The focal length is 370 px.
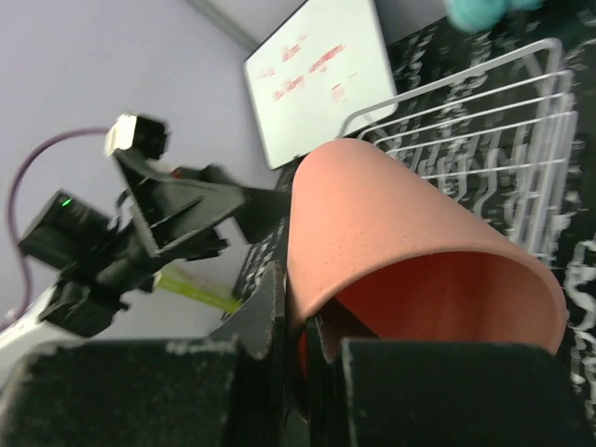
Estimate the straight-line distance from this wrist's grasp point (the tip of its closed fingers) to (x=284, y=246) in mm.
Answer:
640

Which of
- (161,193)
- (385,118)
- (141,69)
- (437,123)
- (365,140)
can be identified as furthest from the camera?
(141,69)

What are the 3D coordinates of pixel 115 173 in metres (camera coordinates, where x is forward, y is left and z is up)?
(0.781, 0.402, 0.116)

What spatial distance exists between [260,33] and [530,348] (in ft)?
3.365

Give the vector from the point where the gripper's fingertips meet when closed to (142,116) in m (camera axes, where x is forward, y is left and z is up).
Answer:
(0.190, 0.148, 0.123)

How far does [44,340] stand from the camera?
1.284 feet

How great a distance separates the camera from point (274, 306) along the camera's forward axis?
0.098m

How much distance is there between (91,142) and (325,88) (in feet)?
1.642

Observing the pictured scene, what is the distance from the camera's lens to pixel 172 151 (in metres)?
0.850

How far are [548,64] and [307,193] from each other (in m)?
0.490

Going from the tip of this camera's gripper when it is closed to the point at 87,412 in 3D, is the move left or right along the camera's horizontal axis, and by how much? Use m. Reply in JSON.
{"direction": "left", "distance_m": 0.016}

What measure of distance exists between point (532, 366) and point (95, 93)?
35.75 inches

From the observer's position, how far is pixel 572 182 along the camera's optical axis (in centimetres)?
38.6

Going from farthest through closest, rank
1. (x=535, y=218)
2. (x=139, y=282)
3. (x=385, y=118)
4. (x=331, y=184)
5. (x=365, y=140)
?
(x=365, y=140), (x=385, y=118), (x=535, y=218), (x=139, y=282), (x=331, y=184)

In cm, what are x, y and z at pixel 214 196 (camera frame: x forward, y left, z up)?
(26.7, 6.4, 2.3)

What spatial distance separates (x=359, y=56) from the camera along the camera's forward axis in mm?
672

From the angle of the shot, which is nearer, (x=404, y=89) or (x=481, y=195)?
(x=481, y=195)

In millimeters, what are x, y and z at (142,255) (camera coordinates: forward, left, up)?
(340, 148, -26)

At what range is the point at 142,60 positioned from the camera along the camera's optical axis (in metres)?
0.813

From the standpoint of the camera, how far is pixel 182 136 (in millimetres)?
861

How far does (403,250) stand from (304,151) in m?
0.769

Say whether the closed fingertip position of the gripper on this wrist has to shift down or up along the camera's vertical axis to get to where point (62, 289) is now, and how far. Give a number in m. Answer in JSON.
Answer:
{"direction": "down", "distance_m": 0.043}

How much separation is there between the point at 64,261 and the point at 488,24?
660mm

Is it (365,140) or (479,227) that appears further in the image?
(365,140)

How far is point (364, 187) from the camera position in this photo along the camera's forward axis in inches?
5.11

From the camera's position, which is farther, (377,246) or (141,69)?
(141,69)

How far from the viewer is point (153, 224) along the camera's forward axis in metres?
0.279
